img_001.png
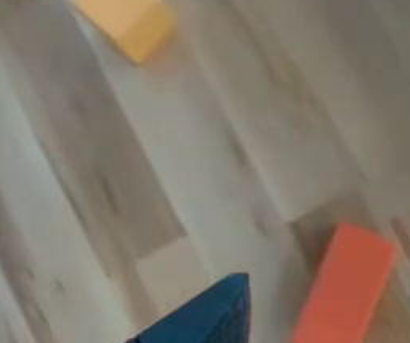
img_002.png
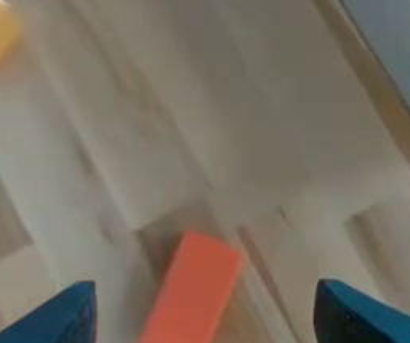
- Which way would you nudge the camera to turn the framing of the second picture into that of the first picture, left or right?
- left
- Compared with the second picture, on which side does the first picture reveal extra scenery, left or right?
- left
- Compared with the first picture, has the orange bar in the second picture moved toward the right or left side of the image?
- left
